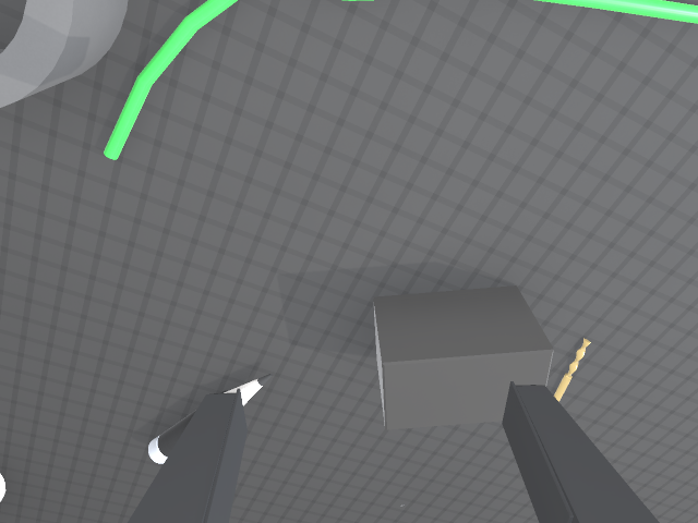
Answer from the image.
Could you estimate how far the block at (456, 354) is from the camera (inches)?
8.9 inches

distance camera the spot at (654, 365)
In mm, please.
308 millimetres

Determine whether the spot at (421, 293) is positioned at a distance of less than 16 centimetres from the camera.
No

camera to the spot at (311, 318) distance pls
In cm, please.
27.8 centimetres

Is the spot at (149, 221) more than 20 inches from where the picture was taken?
No

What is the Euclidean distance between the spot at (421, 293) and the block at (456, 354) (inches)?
2.0 inches

